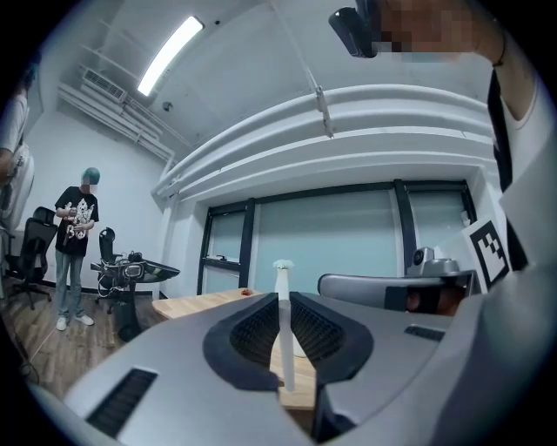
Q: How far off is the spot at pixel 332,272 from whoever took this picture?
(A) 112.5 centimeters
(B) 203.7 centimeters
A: (A)
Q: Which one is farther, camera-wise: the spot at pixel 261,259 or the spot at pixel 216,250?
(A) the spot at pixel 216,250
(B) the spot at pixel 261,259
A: (A)
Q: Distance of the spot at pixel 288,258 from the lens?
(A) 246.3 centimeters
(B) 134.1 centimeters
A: (B)
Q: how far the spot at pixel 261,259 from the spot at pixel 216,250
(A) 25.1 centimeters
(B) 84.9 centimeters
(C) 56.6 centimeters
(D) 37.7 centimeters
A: (B)
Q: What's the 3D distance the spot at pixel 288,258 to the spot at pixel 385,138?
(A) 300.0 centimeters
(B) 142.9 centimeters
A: (B)
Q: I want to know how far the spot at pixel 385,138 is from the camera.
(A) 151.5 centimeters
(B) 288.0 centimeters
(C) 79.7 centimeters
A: (C)
